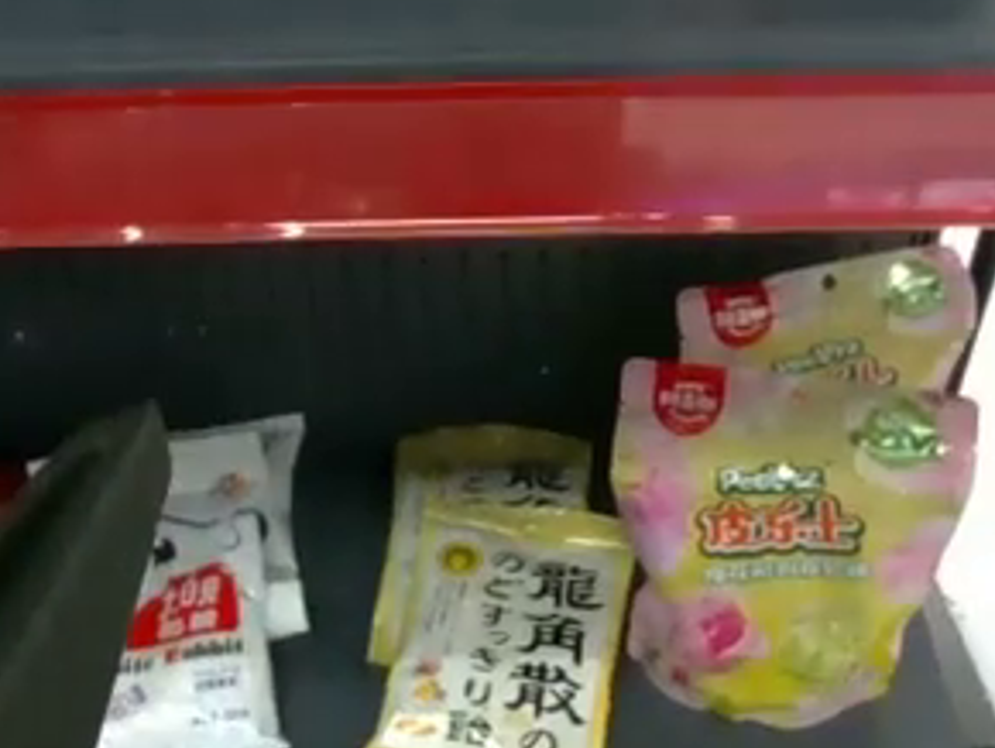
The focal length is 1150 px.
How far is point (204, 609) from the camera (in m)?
0.637
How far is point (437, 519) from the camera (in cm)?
71.2
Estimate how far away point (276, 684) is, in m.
0.651
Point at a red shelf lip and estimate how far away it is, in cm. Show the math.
Pixel: (162, 166)
Edges: (410, 85), (413, 236)
Apparent size = sqrt((413 - 410)**2 + (236 - 85)**2) = 151 px
Real size ~ 3.7 cm
Depth = focal length * real size / apparent size = 1150 * 3.7 / 151 = 28.2 cm
